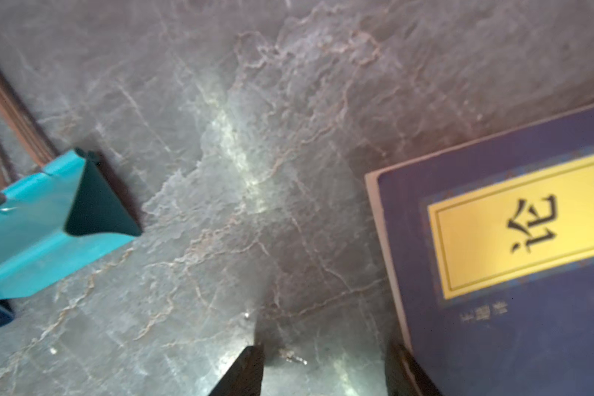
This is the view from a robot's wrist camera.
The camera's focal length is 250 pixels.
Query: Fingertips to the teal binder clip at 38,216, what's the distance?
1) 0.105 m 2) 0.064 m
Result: 1)
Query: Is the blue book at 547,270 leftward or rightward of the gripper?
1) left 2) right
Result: 2)
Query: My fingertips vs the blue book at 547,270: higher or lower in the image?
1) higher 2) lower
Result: 2)
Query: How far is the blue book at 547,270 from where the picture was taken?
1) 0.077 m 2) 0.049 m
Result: 1)
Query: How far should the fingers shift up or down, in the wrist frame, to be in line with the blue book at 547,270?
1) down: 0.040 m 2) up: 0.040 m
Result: 2)
